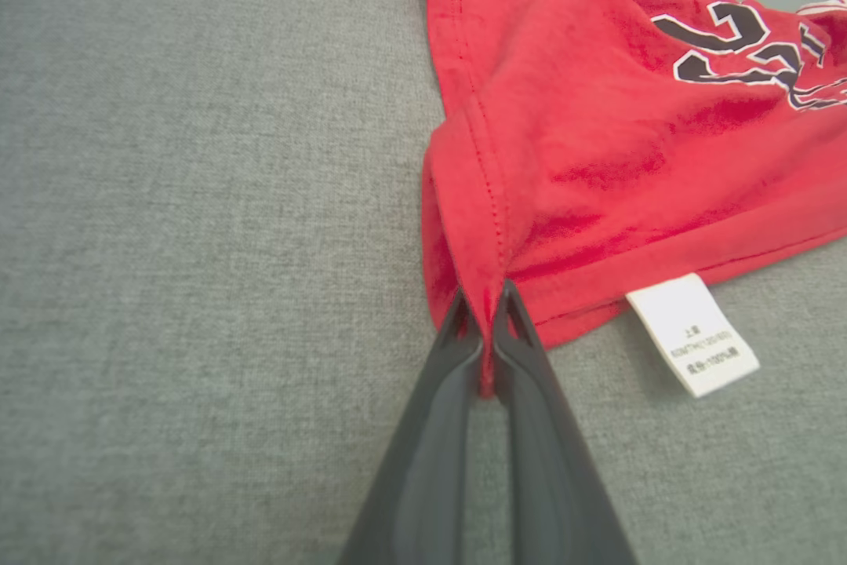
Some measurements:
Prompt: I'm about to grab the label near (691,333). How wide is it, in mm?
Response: 35mm

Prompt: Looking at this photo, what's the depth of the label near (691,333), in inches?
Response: 4.3in

